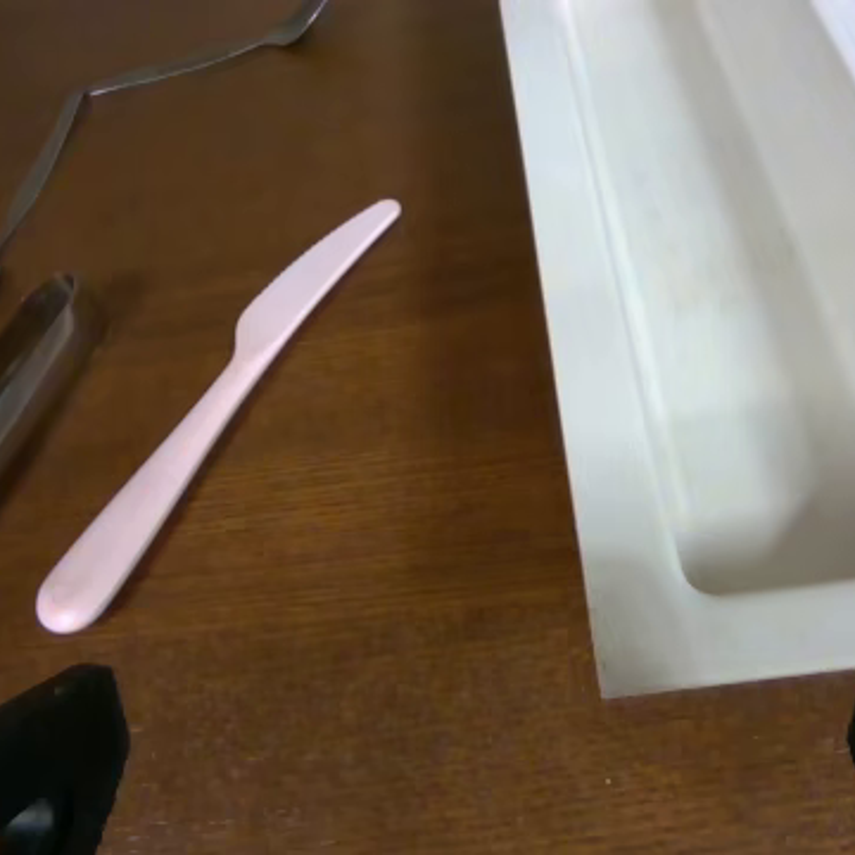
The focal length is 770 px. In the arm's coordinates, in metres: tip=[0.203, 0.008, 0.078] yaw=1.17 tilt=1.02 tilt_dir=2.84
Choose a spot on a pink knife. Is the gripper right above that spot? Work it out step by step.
Pink knife: at (77, 592)
Where the gripper would land: (554, 795)
Offset right in the picture ≈ -0.132 m
Offset up in the picture ≈ 0.053 m
Picture right, in the arm's axes = (cos(yaw), sin(yaw)) = (cos(1.17), sin(1.17)) = (0.390, 0.921)
Picture up, in the arm's axes = (-sin(yaw), cos(yaw)) = (-0.921, 0.390)
Move = offset right · picture right + offset up · picture up = -0.132 · (0.390, 0.921) + 0.053 · (-0.921, 0.390) = (-0.100, -0.101) m
Target = tip + move = (0.203, 0.008) + (-0.100, -0.101) = (0.103, -0.093) m
Length of the move = √((-0.100)² + (-0.101)²) = 0.142 m
Lined up (within 0.02 m)? 0.142 ≥ 0.02, so no
